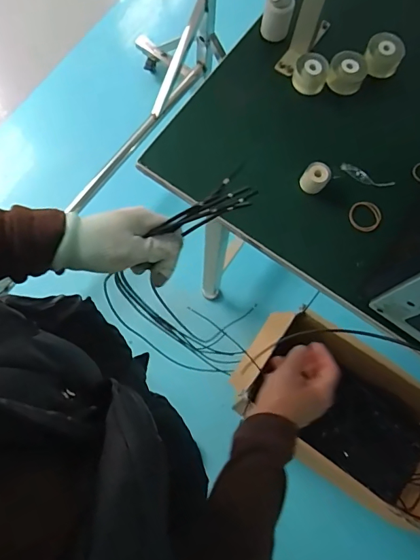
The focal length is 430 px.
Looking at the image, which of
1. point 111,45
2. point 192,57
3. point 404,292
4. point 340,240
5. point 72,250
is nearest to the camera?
point 72,250

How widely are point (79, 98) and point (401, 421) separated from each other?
144.4 cm

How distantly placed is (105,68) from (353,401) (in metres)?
1.34

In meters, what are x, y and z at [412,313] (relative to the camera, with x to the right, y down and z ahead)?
(0.230, 0.038, 0.490)

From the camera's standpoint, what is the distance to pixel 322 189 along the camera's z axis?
610 millimetres

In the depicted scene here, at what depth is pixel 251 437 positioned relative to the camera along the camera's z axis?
40.2 centimetres

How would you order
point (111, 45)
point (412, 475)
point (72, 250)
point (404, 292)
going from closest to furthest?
point (72, 250)
point (404, 292)
point (412, 475)
point (111, 45)

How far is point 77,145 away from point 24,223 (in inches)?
50.56

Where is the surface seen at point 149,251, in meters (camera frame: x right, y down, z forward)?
(-0.055, -0.026, 0.394)

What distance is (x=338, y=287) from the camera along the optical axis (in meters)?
0.59

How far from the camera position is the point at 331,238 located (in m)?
0.62

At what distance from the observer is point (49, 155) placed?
1508mm

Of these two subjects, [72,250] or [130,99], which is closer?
[72,250]

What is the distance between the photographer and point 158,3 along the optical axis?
5.193 feet

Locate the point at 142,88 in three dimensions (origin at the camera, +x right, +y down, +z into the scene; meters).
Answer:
(-0.238, -0.674, 1.511)

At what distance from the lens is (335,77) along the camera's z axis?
64.8 cm

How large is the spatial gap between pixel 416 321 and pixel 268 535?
0.29 metres

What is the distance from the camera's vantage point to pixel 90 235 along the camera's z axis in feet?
1.22

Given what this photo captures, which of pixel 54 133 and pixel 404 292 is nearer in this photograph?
pixel 404 292

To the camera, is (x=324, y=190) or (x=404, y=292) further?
(x=324, y=190)

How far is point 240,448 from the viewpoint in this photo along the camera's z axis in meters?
0.40

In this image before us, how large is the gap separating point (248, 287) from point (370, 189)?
698 millimetres

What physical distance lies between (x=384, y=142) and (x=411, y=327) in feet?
1.04
